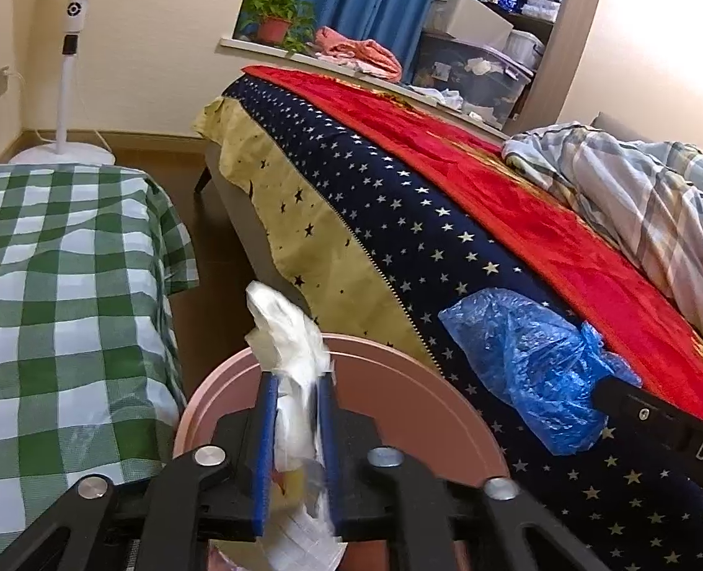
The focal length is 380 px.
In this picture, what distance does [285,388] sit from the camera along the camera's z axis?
0.114m

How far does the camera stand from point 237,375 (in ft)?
0.869

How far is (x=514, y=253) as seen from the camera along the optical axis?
0.308 m

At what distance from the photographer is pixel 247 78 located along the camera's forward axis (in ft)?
2.765

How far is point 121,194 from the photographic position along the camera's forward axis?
14.02 inches

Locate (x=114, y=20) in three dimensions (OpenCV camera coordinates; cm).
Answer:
(-78.0, -93.9, 89.8)

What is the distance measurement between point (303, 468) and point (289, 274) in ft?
1.487

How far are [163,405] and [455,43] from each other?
2.424 m

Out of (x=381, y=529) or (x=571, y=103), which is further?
(x=571, y=103)

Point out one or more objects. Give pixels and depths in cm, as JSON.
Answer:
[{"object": "white plastic bag", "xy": [291, 342], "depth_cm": 12.9}, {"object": "tabletop", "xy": [7, 317], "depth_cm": 18.4}, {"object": "pink bin", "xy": [434, 411], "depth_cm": 32.4}]

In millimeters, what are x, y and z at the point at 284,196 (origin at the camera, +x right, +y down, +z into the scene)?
(-103, -140, 581)

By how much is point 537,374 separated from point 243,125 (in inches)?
29.88

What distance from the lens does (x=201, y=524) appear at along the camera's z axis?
0.059 m

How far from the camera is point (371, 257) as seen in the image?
0.403 meters

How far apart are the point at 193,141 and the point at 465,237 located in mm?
1374

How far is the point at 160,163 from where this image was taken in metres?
1.243

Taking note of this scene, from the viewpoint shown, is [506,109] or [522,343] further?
[506,109]

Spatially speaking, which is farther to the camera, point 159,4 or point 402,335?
point 159,4
